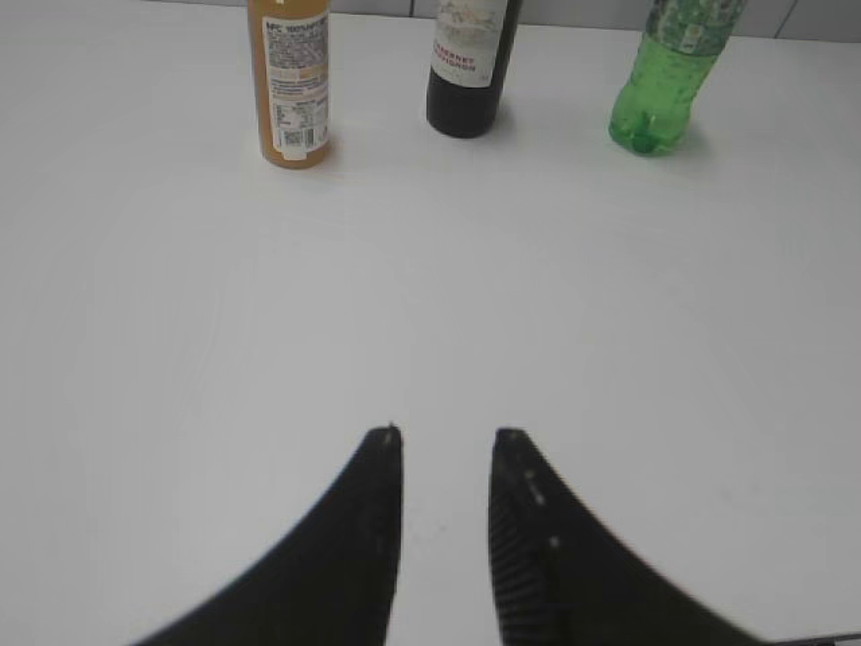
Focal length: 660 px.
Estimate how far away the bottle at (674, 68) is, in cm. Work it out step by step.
Real size ~ 5.2 cm
Opposite edges: (640, 53), (703, 82)
Apparent size = sqrt((703 - 640)**2 + (82 - 53)**2) = 69 px
Distance = focal length * real size / apparent size = 660 * 5.2 / 69 = 49.7 cm
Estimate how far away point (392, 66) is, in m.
0.582
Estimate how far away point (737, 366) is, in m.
0.412
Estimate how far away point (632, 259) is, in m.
0.462
